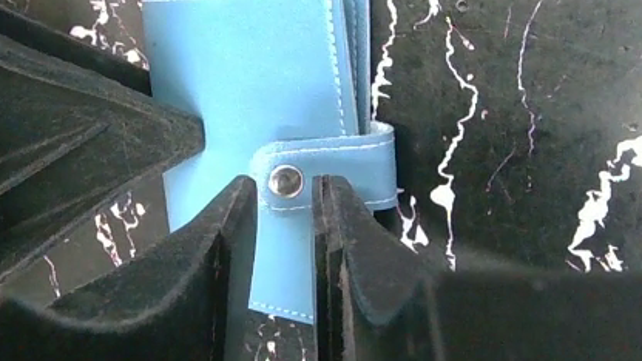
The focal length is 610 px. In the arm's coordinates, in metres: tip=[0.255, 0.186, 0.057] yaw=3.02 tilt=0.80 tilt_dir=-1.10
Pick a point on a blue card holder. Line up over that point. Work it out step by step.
Blue card holder: at (264, 56)
Going straight down, the gripper lands at: (327, 159)
Gap right in the image ≈ -0.022 m
Gap up in the image ≈ 0.028 m
Image right, in the arm's axes = (cos(yaw), sin(yaw)) = (cos(3.02), sin(3.02)) = (-0.993, 0.121)
Image up, in the arm's axes = (-sin(yaw), cos(yaw)) = (-0.121, -0.993)
Move = gap right × image right + gap up × image up = -0.022 × (-0.993, 0.121) + 0.028 × (-0.121, -0.993) = (0.018, -0.030) m
Target = tip + move = (0.255, 0.186) + (0.018, -0.030) = (0.273, 0.156) m
Distance to move = √(0.018² + (-0.030)²) = 0.035 m
Already lined up (within 0.02 m)? 0.035 ≥ 0.02, so no
